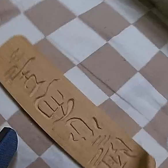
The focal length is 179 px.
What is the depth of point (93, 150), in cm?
12.9
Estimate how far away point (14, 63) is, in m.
0.143
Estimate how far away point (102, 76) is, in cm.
15.1
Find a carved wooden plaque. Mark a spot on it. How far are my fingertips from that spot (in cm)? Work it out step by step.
Where the fingertips would meet: at (94, 126), depth: about 12.9 cm
Carved wooden plaque: at (69, 107), depth: about 13.9 cm
Ahead = object depth - fingertip depth = 13.9 - 12.9 = 1.0 cm
Right of the fingertips: about -2.0 cm
Down from the fingertips: about -1.3 cm
Straight-line distance = sqrt(ahead^2 + right^2 + down^2) = sqrt(1.0^2 + (-2.0)^2 + (-1.3)^2) = 2.6 cm
